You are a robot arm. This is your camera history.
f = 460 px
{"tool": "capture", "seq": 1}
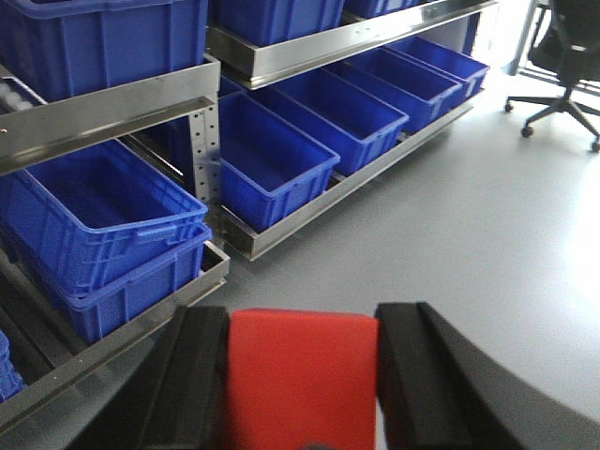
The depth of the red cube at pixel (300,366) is 4.0 inches.
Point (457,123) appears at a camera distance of 106.9 inches.
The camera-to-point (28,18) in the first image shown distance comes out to 27.1 inches.
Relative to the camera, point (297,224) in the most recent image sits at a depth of 59.2 inches.
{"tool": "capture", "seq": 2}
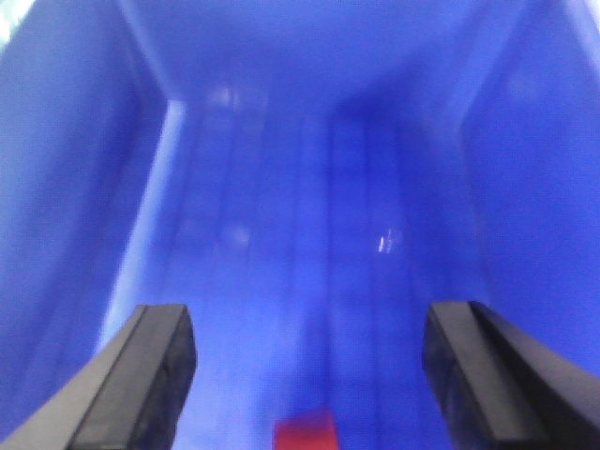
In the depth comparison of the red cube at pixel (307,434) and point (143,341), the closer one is point (143,341).
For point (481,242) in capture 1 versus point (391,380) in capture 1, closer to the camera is point (391,380) in capture 1.
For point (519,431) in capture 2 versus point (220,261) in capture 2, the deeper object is point (220,261) in capture 2.
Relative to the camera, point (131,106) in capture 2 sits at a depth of 16.1 inches.
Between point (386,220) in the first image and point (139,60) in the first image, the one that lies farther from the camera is point (386,220) in the first image.
